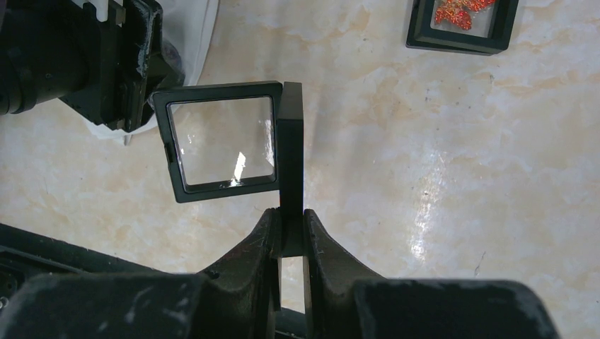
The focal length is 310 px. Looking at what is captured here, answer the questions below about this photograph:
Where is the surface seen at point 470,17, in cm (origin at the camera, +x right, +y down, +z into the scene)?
(13.1, -11.9, 23.3)

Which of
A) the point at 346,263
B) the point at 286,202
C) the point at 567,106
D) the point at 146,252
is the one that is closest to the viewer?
the point at 346,263

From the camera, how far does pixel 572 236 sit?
0.818ft

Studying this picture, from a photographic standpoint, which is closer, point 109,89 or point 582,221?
point 109,89

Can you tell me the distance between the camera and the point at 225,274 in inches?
2.83

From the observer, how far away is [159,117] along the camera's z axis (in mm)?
164

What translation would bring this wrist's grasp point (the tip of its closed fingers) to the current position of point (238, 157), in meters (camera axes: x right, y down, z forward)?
(-0.033, -0.029, 0.036)

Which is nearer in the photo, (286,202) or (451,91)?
(286,202)

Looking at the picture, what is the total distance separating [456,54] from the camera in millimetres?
250

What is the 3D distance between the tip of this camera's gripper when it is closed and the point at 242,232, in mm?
168

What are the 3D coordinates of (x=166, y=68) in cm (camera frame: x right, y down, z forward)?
(-10.9, -8.4, 24.8)

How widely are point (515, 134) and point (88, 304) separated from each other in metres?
0.298

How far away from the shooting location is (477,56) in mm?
247

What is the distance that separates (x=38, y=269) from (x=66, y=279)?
1.442ft

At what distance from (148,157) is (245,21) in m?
0.166

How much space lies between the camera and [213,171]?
0.185 metres

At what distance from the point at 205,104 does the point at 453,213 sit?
0.222 m

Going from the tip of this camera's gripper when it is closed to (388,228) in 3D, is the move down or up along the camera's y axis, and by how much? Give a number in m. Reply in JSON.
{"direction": "down", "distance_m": 0.031}

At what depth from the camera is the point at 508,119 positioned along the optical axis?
0.248 m

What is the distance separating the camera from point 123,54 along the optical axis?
0.197 metres

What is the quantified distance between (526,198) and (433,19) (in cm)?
16.5

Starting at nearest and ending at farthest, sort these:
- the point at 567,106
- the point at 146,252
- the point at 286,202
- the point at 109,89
the point at 286,202
the point at 109,89
the point at 567,106
the point at 146,252

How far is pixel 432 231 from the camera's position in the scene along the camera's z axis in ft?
0.883

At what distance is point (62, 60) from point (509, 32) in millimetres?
297

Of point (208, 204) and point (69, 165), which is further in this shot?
point (69, 165)

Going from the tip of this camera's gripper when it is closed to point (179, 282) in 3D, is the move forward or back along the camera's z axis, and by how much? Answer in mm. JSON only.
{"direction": "back", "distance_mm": 116}

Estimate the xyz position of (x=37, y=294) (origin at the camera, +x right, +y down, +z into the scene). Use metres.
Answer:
(-0.029, 0.013, 0.033)
